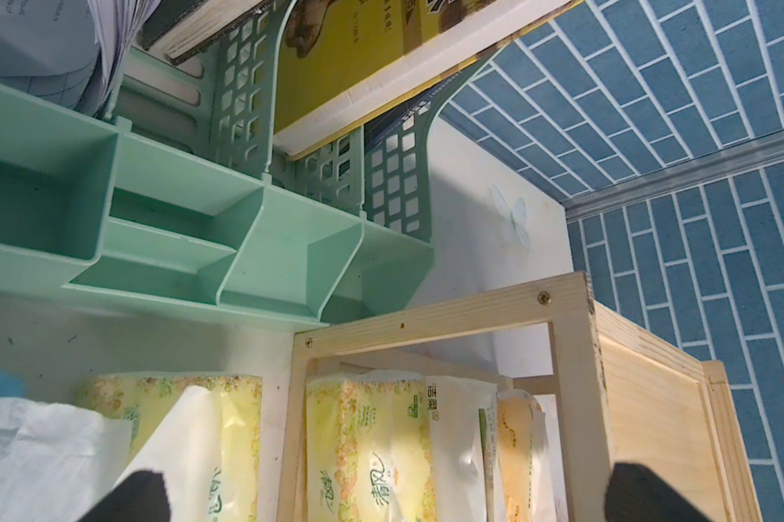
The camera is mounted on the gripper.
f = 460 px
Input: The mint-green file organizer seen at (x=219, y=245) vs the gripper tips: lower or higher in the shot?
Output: Higher.
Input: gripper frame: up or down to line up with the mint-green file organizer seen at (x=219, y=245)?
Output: Down.
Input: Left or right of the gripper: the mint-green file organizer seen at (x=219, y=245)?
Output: Left.
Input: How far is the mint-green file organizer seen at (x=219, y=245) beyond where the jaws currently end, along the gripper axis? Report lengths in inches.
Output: ~6.9in.
